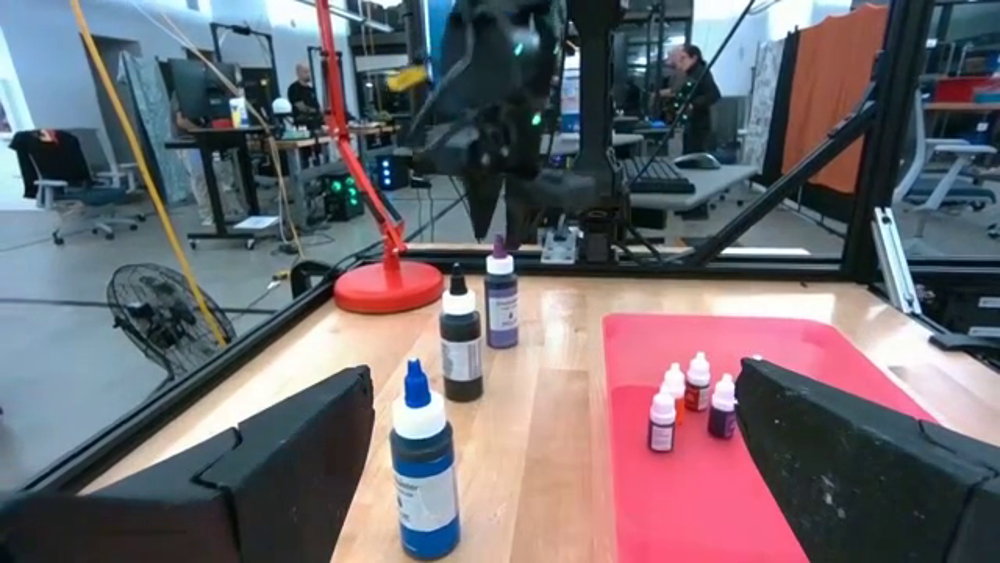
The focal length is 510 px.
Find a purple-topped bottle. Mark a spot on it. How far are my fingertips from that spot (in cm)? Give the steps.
Where the fingertips would meet: pixel (551, 375), depth ≈ 11.0 cm
Purple-topped bottle: pixel (500, 297), depth ≈ 52.4 cm
Ahead = object depth − fingertip depth = 52.4 − 11.0 = 41.4 cm
Right of the fingertips ≈ -1.4 cm
Down from the fingertips ≈ -0.7 cm
Total distance = √(ahead² + right² + down²) = √(41.4² + (-1.4)² + (-0.7)²) = 41.4 cm
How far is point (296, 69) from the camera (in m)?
4.40
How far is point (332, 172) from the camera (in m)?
3.96
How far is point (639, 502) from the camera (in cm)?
33.2
